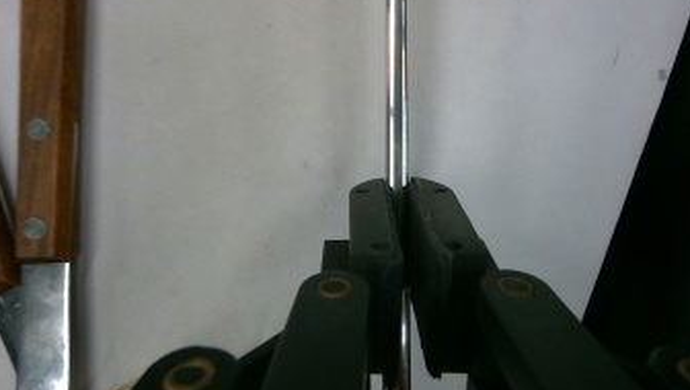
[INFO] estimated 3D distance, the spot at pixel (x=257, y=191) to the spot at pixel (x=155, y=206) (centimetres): 3
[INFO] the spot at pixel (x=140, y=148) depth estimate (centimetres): 13
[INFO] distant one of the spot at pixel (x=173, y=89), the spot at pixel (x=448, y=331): spot at pixel (x=173, y=89)
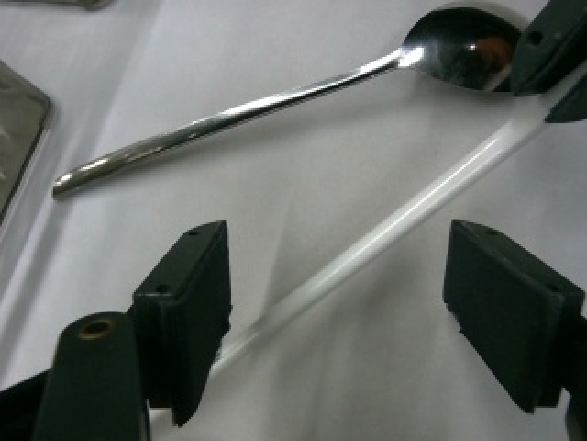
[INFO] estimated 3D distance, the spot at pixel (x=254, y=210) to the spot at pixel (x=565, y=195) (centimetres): 10
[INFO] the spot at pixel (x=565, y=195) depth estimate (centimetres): 12
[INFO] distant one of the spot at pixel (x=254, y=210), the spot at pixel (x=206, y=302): spot at pixel (x=254, y=210)
